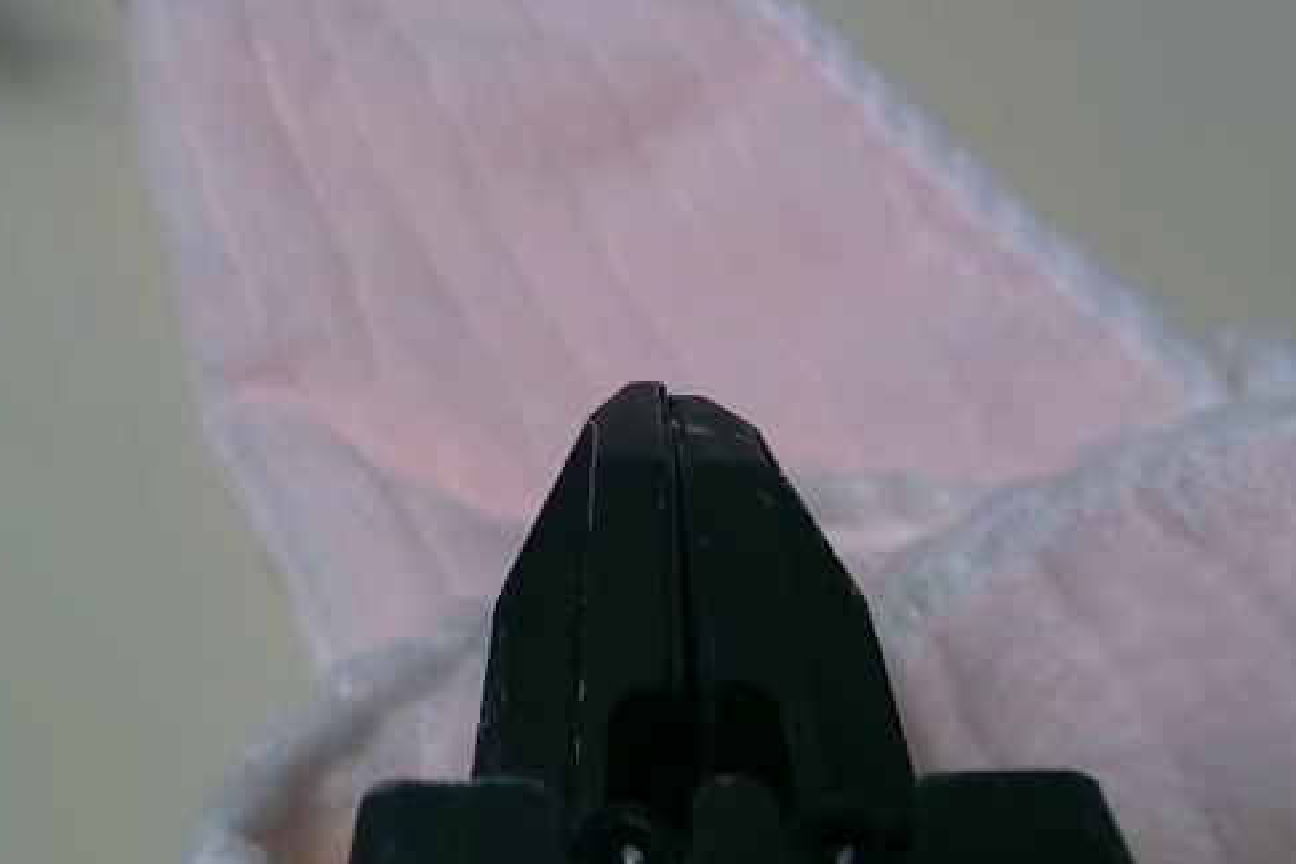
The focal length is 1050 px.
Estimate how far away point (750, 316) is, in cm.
14.4
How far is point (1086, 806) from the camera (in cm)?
6.0
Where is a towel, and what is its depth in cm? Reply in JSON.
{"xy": [502, 150], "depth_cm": 17.1}
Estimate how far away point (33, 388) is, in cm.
15.6
